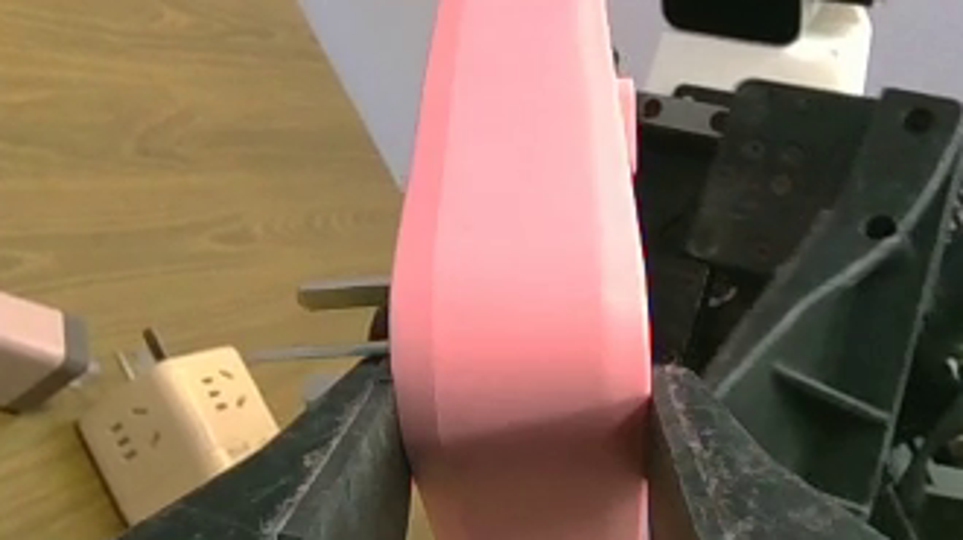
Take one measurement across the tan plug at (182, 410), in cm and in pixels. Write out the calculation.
Actual size ≈ 7.2 cm
Endpoints: (95, 462), (248, 373)
Apparent size = √((248 - 95)² + (462 - 373)²) = 177 px
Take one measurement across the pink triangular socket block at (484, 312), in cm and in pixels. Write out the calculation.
Actual size ≈ 3.0 cm
Endpoints: (392, 312), (646, 312)
Apparent size = 646 - 392 = 254 px
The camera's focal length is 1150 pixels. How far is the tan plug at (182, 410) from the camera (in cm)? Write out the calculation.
Depth = focal length · actual size / apparent size = 1150 · 7.2 / 177 = 46.8 cm
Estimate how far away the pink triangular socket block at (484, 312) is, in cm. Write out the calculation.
Depth = focal length · actual size / apparent size = 1150 · 3.0 / 254 = 13.6 cm
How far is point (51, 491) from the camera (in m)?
0.454
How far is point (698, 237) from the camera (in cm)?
28.9
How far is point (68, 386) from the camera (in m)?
0.493
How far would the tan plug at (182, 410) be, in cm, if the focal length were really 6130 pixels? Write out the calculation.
Depth = focal length · actual size / apparent size = 6130 · 7.2 / 177 = 249.4 cm
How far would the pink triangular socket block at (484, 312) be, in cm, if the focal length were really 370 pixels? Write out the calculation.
Depth = focal length · actual size / apparent size = 370 · 3.0 / 254 = 4.4 cm
